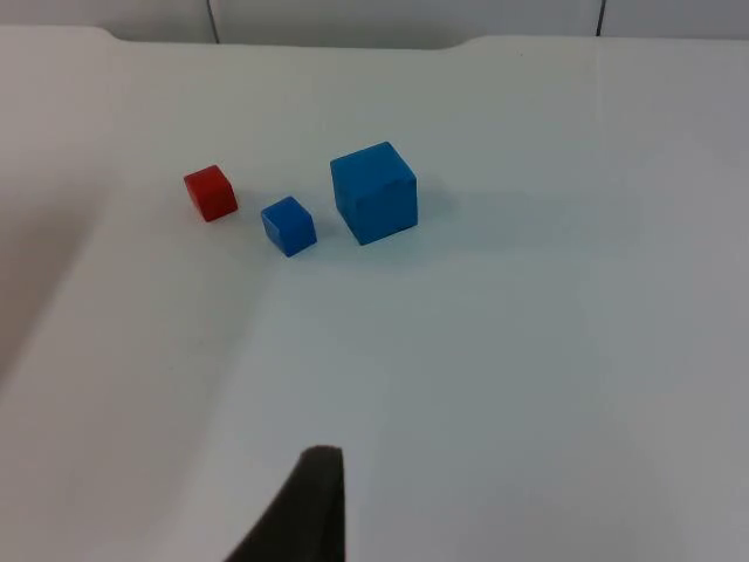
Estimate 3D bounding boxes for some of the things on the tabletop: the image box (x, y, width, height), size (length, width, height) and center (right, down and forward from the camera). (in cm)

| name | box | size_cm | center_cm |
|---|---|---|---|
| small blue cube | [330, 142, 88, 103] | [5.4, 4.8, 5.0] | [-0.1, -6.3, 54.5] |
| small blue cube | [261, 197, 56, 59] | [3.1, 2.9, 2.9] | [-6.5, -4.0, 54.4] |

